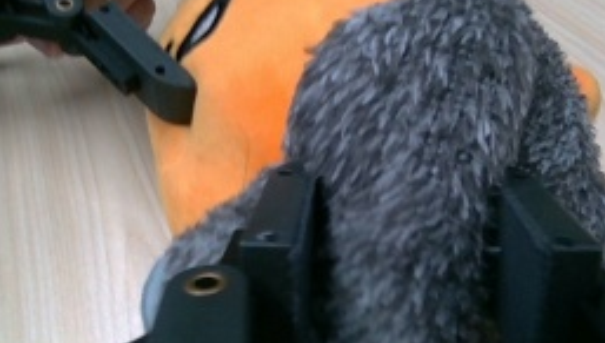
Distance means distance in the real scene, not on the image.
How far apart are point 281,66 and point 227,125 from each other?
22mm

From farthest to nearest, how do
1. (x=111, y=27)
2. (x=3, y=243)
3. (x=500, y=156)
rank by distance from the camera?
(x=3, y=243)
(x=111, y=27)
(x=500, y=156)

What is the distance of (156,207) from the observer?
0.236 meters

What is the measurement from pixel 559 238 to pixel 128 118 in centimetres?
25.2

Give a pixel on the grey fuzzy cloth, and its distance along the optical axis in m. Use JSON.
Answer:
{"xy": [436, 186], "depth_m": 0.078}

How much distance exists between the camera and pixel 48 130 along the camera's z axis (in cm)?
28.5

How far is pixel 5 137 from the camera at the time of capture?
28.7 cm

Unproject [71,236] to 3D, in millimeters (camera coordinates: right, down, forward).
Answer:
(-101, 28, 234)

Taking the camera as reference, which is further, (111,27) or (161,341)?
(111,27)

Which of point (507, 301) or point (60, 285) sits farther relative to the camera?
point (60, 285)

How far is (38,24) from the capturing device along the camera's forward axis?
165 millimetres

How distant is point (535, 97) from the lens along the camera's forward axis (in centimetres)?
9.4

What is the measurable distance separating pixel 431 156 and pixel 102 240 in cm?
18.6

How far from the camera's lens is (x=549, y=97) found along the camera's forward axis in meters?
0.095

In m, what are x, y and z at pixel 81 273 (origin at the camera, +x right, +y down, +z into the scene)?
(-0.091, 0.042, 0.220)

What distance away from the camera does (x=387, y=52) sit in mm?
87

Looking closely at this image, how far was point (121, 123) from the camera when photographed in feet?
0.914

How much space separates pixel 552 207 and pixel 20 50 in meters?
0.357
